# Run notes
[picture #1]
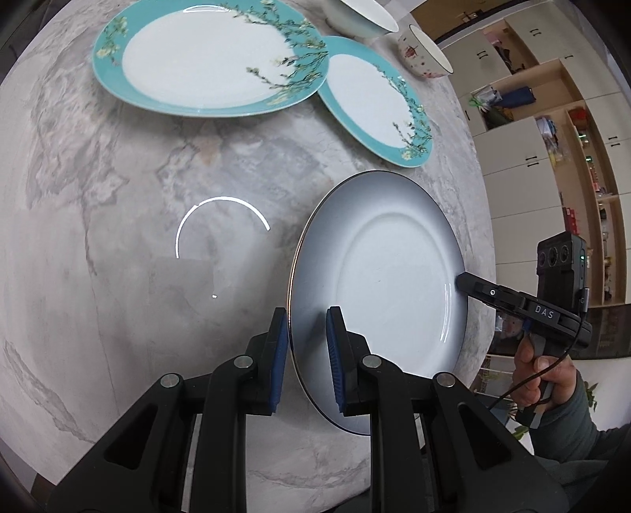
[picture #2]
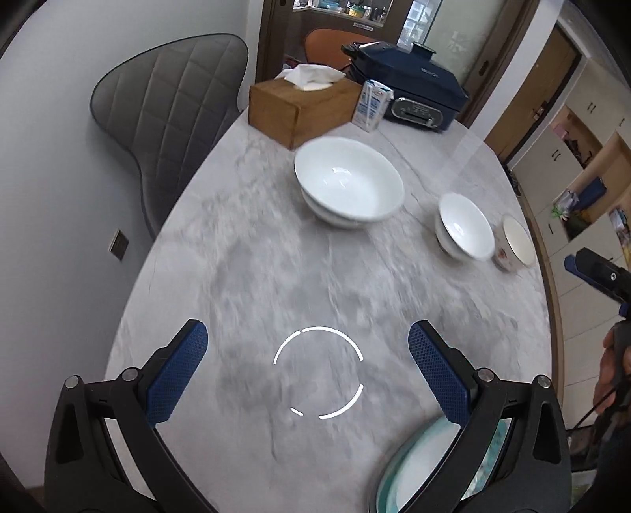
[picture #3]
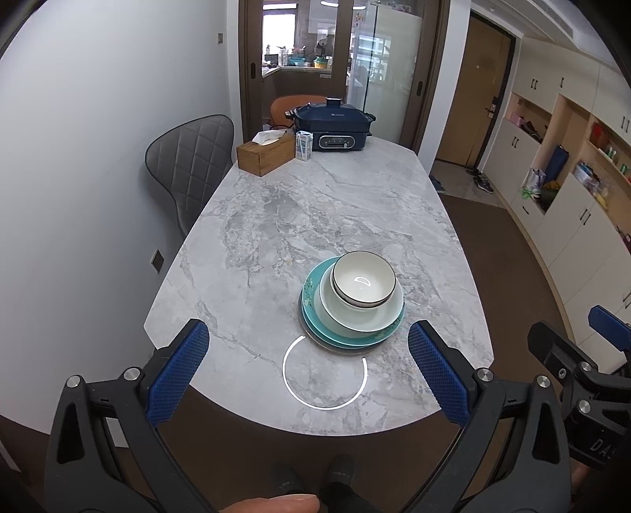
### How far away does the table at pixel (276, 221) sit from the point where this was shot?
I'd estimate 30.0 inches.

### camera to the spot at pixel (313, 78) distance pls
Around 70.1 inches.

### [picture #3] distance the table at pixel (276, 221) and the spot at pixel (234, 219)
roughly 5.5 inches

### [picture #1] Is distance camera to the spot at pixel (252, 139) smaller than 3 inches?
No.

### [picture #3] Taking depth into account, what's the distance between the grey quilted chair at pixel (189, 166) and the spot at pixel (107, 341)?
Approximately 31.1 inches.

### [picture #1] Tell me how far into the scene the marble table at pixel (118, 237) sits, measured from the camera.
Roughly 5.1 inches from the viewpoint.

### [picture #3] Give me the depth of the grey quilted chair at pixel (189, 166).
That's 34.8 inches.

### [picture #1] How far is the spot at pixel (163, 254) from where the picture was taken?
5.7 inches.

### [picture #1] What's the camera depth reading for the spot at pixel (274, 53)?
Maybe 8.0 inches.

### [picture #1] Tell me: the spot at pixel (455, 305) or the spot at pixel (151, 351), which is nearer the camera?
Looks like the spot at pixel (151, 351).

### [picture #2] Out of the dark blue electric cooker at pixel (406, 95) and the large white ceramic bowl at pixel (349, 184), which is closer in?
It looks like the large white ceramic bowl is nearer.

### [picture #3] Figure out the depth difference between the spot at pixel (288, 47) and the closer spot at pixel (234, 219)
Around 34.5 inches deeper.

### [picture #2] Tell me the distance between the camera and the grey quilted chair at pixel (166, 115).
Estimated at 21.5 inches.

